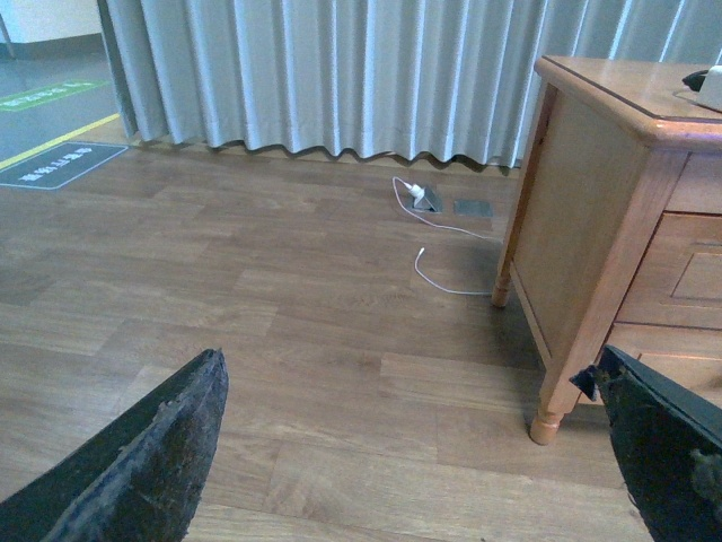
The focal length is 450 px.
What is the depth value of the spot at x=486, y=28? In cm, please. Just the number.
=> 153.2
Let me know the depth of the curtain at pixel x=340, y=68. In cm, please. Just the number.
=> 161.5
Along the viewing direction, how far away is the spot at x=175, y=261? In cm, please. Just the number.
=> 114.2
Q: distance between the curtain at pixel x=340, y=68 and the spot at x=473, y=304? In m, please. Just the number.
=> 1.051
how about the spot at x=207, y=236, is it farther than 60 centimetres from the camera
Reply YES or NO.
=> YES
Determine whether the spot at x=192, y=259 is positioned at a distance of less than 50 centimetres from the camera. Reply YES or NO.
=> NO
